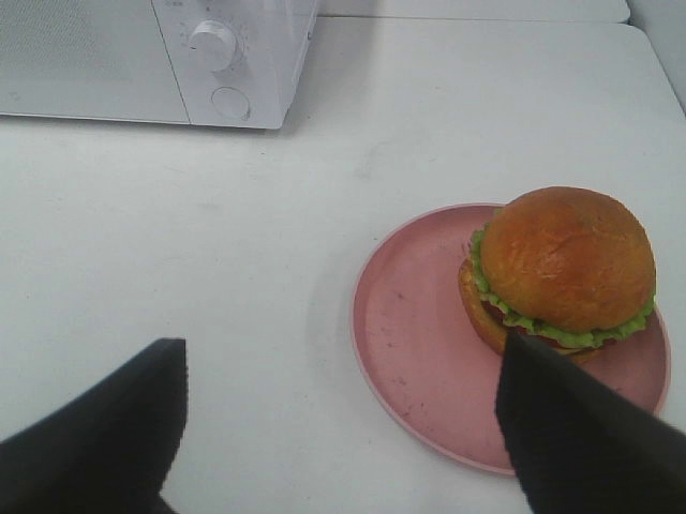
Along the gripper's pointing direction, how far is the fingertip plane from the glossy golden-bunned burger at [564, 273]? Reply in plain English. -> The forward offset of the glossy golden-bunned burger at [564, 273] from the gripper's fingertips along the tool axis is 18.3 centimeters.
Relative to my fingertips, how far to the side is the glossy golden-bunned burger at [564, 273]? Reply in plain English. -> The lateral move that lines the hand up with the glossy golden-bunned burger at [564, 273] is 13.4 centimeters right.
